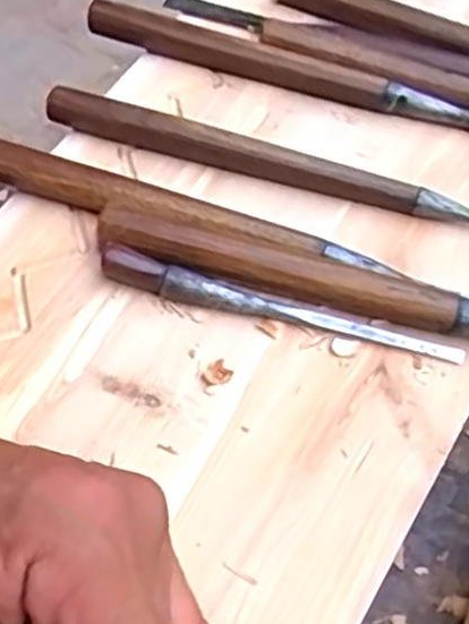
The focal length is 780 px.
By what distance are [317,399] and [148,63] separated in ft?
0.720

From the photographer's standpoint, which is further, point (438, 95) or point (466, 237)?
point (438, 95)

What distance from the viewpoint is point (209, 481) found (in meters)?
0.269

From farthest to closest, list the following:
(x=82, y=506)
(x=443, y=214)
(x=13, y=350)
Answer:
(x=443, y=214)
(x=13, y=350)
(x=82, y=506)

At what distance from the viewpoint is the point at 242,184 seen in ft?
1.198

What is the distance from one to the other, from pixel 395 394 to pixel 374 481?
4.0cm

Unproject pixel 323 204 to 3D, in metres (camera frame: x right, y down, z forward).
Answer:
(0.041, -0.048, 0.362)

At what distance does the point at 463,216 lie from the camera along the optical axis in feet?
1.166

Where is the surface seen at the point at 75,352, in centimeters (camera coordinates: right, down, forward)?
(-6.0, 1.6, 29.6)

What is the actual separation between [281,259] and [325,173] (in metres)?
0.064

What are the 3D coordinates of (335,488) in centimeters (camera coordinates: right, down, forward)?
(3.6, 6.2, 26.9)

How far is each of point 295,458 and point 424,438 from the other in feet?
0.166

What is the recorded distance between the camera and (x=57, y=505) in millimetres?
170

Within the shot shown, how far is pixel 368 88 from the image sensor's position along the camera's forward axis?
39.6cm

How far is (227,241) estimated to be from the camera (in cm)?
31.7

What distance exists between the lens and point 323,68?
1.309ft

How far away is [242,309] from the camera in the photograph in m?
0.311

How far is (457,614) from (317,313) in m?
0.135

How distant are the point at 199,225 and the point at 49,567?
183 mm

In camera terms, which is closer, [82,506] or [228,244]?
[82,506]

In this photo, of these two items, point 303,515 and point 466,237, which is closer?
point 303,515

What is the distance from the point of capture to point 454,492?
341 millimetres

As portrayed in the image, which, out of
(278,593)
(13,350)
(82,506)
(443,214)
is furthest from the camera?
(443,214)
